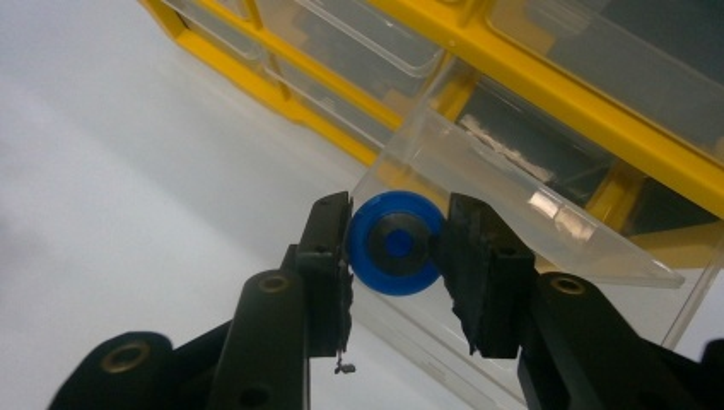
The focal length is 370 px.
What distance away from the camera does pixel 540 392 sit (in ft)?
0.212

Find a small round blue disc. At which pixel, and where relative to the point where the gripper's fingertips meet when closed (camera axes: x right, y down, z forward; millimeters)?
(395,241), offset (2, 5, 3)

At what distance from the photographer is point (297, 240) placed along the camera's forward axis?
1.085ft

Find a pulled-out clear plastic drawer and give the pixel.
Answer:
[513,205]

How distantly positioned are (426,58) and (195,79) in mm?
290

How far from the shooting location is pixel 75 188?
1.109 ft

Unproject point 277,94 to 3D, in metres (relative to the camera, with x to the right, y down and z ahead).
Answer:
(-0.074, -0.097, 0.328)

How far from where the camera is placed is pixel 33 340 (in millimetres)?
313

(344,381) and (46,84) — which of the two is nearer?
(344,381)

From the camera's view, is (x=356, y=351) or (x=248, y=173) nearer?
(x=356, y=351)

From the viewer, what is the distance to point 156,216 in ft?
1.095

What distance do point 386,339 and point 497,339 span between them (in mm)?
253

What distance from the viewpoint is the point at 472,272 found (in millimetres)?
83

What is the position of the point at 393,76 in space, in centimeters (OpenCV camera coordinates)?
(1.6, -6.5, 18.9)

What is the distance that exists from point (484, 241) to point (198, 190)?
1.025 ft

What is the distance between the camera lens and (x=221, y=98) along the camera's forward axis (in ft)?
1.165

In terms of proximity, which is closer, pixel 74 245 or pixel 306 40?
pixel 306 40

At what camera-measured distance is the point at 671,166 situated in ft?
0.394

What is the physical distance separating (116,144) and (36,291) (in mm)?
145
